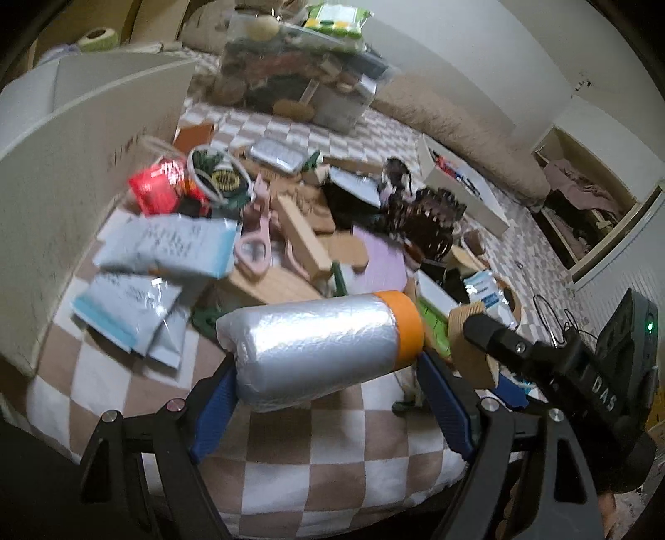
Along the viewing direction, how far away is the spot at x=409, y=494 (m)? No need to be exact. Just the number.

0.14

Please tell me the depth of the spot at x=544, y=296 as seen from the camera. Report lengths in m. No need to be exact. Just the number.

0.53

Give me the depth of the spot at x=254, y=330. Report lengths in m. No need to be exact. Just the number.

0.09

